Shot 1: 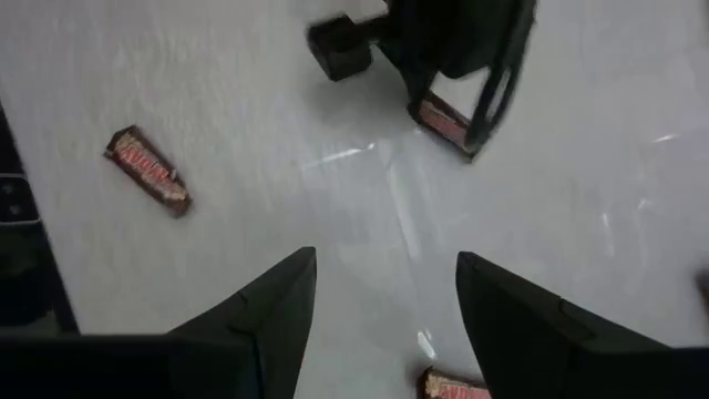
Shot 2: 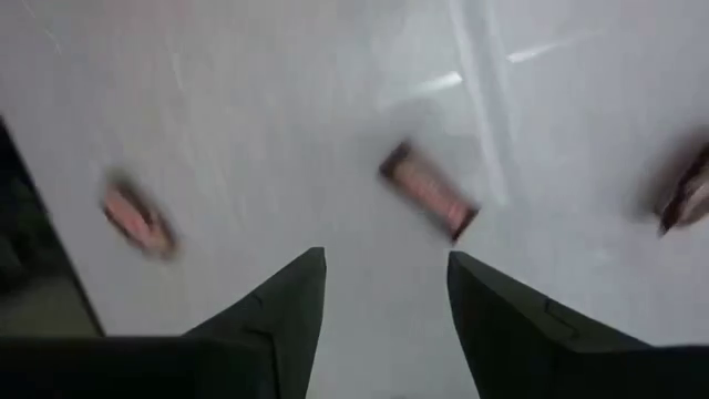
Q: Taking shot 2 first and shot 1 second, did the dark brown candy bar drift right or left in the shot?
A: Left
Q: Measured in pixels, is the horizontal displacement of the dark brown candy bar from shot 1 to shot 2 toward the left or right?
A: Right
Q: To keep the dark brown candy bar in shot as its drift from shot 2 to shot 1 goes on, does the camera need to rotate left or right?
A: Left
